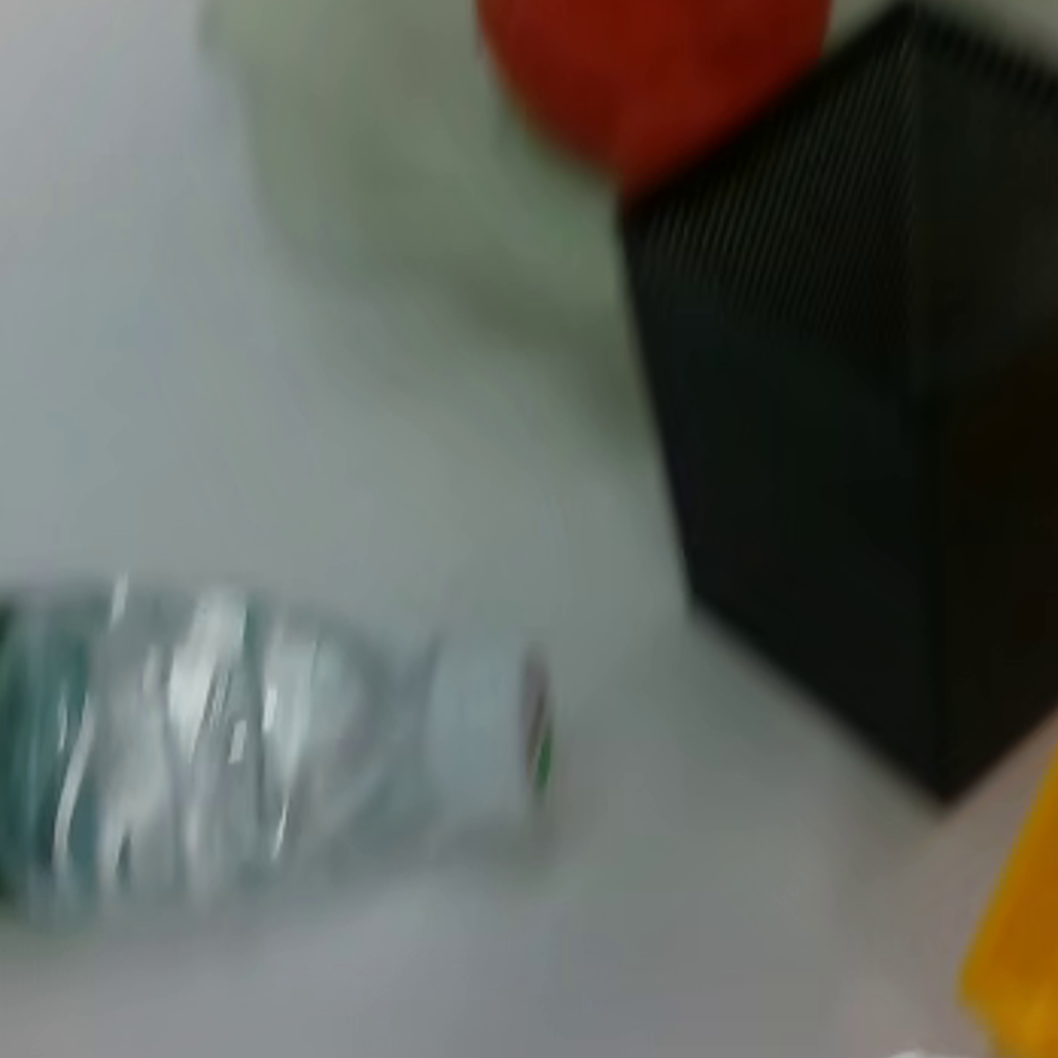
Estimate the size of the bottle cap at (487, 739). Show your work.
Real size ≈ 3.3 cm
Endpoints: (487, 646), (487, 825)
Apparent size = 825 − 646 = 179 px
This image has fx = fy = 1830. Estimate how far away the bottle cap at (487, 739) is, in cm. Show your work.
Depth = focal length × real size ÷ apparent size = 1830 × 3.3 ÷ 179 = 33.7 cm
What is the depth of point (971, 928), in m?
0.333
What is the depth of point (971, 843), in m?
0.343
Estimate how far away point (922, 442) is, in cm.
26.7
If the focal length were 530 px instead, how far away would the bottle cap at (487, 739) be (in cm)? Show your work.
Depth = focal length × real size ÷ apparent size = 530 × 3.3 ÷ 179 = 9.8 cm
